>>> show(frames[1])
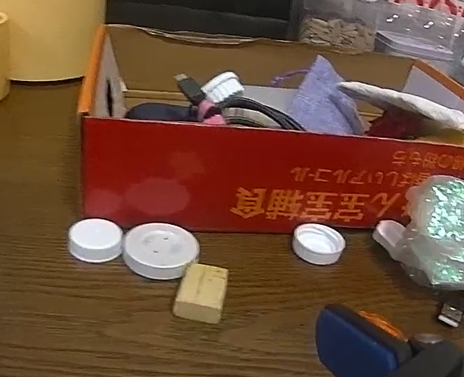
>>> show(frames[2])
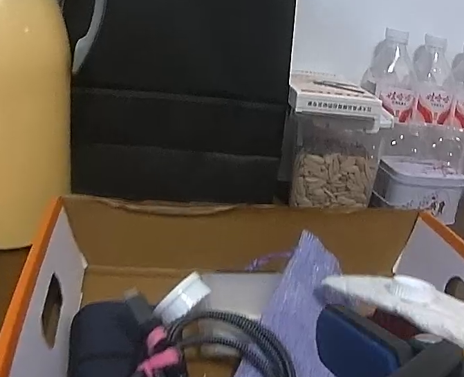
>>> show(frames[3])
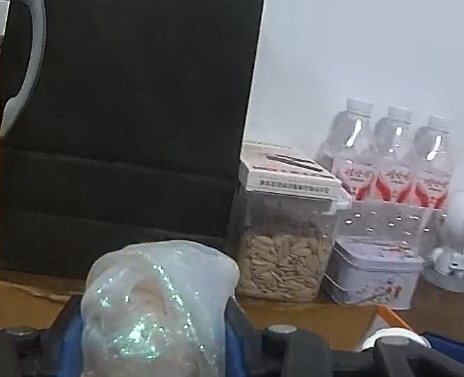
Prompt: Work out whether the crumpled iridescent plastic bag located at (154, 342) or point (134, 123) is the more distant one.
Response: point (134, 123)

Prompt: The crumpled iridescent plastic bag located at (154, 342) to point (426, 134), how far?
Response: 629 millimeters

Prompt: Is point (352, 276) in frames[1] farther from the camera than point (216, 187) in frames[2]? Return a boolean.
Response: false

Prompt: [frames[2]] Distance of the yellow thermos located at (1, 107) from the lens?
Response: 402 millimeters

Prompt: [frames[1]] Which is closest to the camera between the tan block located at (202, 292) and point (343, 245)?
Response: the tan block located at (202, 292)

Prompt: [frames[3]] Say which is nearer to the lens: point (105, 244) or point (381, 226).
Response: point (105, 244)

